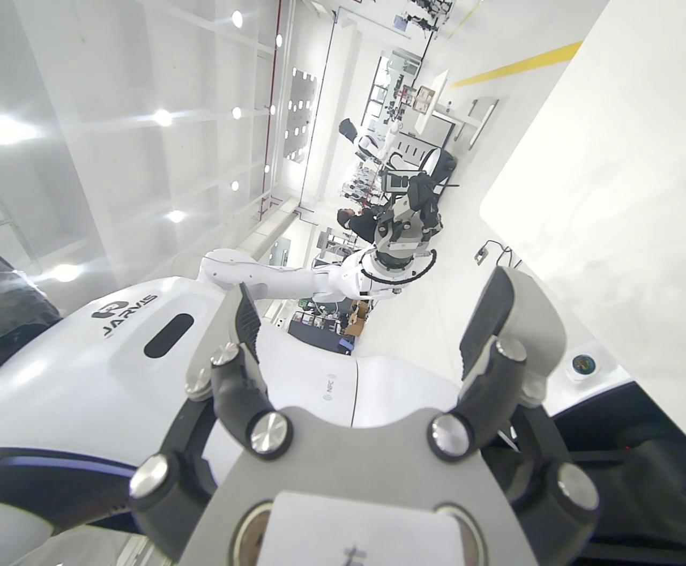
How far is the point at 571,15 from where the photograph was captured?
1652mm

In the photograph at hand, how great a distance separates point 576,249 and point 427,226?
0.278 m

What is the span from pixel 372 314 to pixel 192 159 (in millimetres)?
4501

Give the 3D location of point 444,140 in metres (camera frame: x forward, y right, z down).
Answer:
(3.263, 1.111, -1.708)

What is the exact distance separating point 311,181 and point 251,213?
1910mm

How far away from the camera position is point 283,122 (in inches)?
251.23

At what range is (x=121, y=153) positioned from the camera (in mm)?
3508

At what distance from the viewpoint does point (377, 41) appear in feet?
17.472

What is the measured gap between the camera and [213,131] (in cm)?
474.3

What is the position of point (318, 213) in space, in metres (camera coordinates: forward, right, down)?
(6.857, -1.287, -1.480)

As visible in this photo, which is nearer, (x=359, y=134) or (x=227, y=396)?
(x=227, y=396)

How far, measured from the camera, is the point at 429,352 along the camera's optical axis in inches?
83.75

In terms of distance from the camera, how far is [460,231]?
229.4 centimetres

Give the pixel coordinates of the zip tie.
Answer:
[449,185]

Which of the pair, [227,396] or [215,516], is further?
[227,396]

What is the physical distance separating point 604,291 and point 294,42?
783.5 cm

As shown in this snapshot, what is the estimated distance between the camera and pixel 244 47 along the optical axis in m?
4.806

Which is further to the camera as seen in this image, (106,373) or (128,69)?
(128,69)
